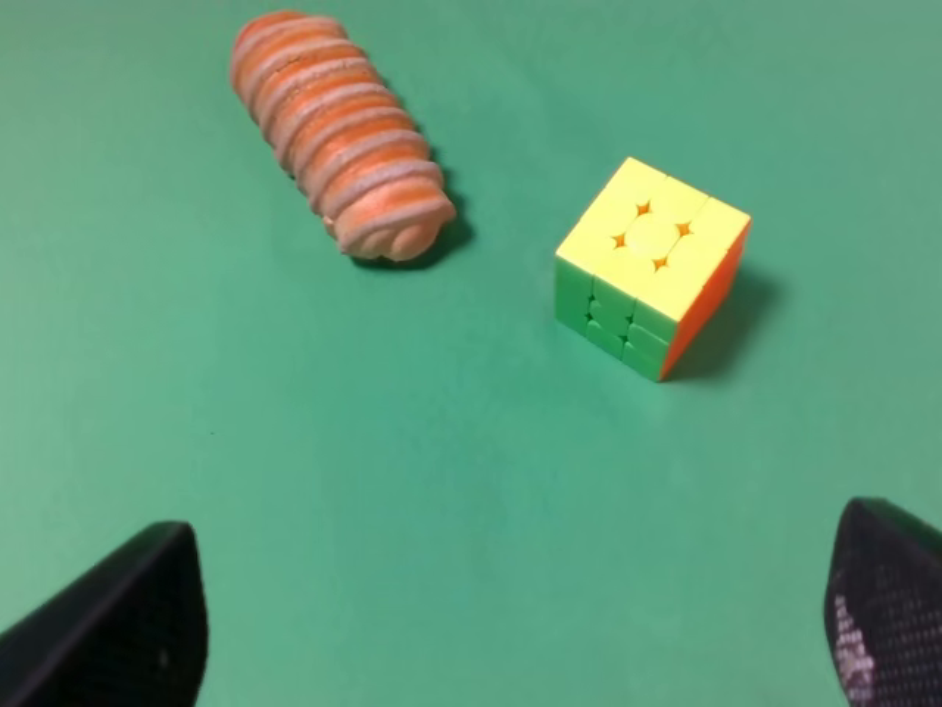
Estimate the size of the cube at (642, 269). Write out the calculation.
Physical span ≈ 6.9 cm
Endpoints: (595, 342), (696, 190)
Span in pixels = √((696 - 595)² + (342 - 190)²) = 182 px
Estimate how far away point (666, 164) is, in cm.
38.7
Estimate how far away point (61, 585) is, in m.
0.325
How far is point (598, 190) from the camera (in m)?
0.384
